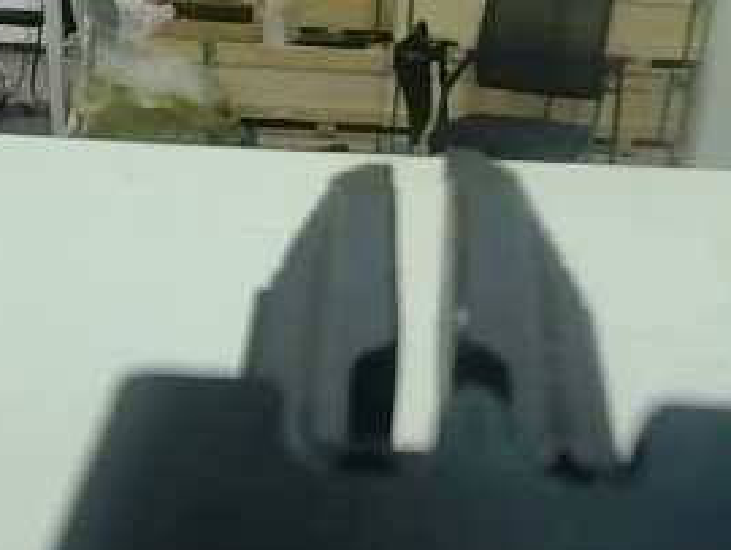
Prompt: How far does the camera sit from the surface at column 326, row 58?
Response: 9.8 ft.

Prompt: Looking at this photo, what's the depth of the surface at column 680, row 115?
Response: 9.1 ft.

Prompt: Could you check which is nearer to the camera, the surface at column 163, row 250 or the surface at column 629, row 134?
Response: The surface at column 163, row 250.

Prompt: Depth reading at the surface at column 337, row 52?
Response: 9.7 ft.

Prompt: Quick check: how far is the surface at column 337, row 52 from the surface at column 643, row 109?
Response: 3.7 ft.

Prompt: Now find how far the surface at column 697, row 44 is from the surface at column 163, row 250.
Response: 8.7 ft.

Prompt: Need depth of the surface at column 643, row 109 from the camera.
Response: 9.1 ft.

